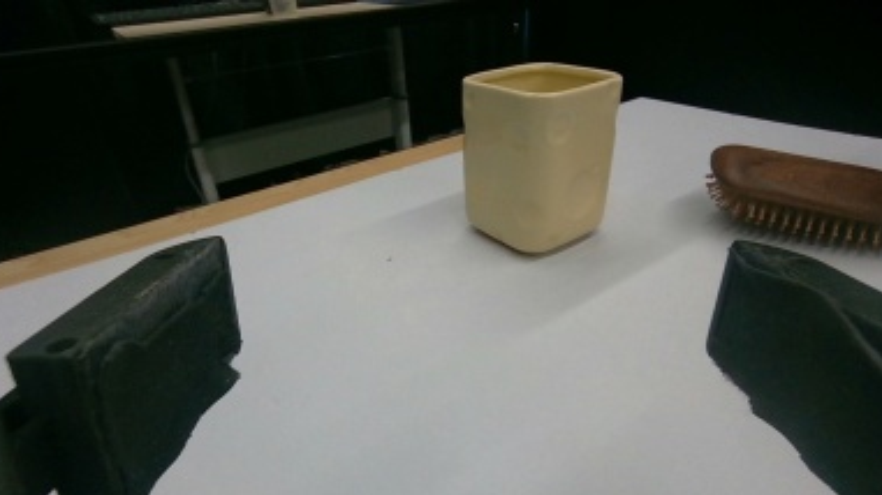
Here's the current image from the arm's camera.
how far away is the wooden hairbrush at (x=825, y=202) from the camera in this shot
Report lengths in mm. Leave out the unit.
326
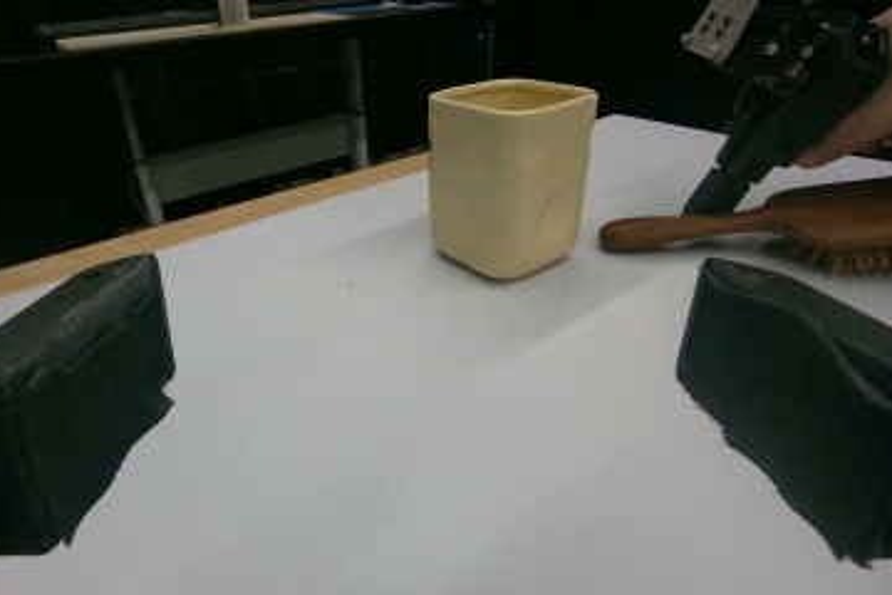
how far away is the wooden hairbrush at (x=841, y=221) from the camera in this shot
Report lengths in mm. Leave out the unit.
328
